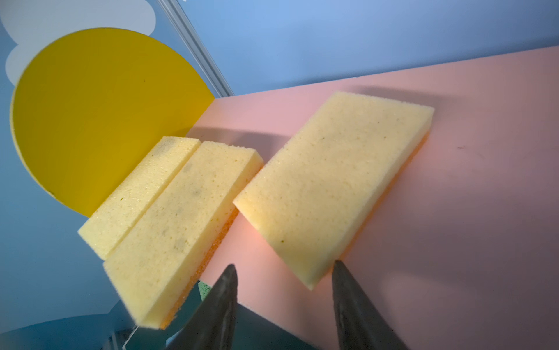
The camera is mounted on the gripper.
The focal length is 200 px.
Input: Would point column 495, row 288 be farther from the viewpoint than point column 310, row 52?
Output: Nope
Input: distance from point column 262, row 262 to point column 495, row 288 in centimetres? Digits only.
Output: 10.6
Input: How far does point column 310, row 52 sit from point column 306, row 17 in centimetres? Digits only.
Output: 5.8
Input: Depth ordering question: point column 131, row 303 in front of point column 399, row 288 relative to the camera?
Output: Nope
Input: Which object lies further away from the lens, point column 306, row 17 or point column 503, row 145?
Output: point column 306, row 17
